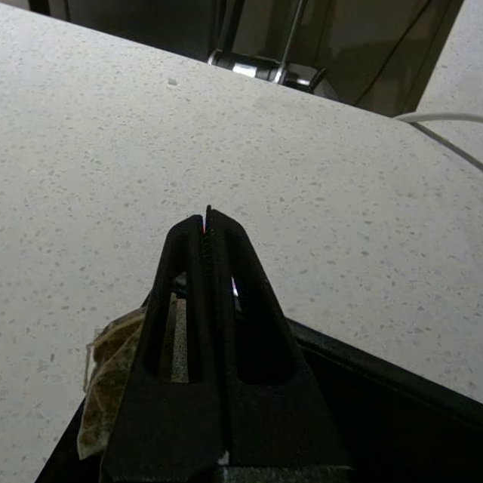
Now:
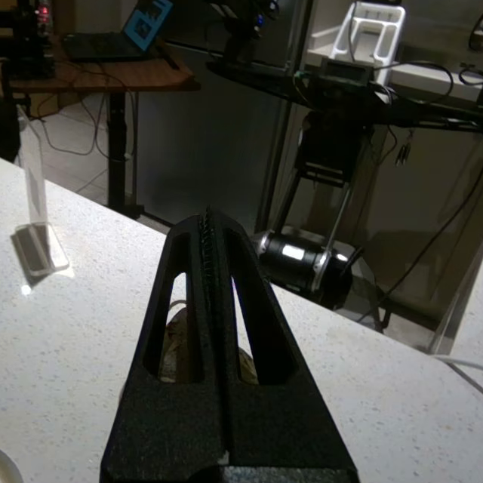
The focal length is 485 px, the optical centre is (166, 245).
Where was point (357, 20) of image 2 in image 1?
out of view
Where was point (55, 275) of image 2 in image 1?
out of view
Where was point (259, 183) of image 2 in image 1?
[204, 3]
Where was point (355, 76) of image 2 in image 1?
out of view
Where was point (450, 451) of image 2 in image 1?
[412, 222]
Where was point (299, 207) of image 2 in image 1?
[252, 29]
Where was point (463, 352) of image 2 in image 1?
[432, 109]
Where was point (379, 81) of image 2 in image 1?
out of view
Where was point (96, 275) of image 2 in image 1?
out of view
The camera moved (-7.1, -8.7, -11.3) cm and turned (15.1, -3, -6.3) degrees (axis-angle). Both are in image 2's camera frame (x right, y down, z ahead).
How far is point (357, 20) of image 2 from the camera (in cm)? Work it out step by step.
Same point in image 1: out of view, so can't triangulate
Depth by eye ≈ 118.4 cm
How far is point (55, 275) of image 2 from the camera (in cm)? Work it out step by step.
Same point in image 1: out of view, so can't triangulate
Depth by eye ≈ 54.4 cm
